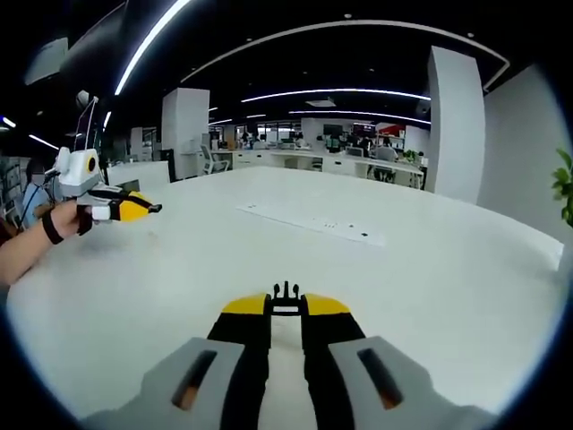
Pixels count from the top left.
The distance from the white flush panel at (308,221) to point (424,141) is 5.727 metres.
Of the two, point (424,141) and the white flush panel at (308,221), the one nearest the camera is the white flush panel at (308,221).
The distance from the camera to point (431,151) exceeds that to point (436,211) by 1.588 metres.
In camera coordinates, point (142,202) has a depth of 0.235 metres.
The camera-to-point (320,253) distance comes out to 0.248 metres.
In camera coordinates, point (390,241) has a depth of 0.283 metres.
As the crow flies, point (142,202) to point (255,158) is 2.629 metres.
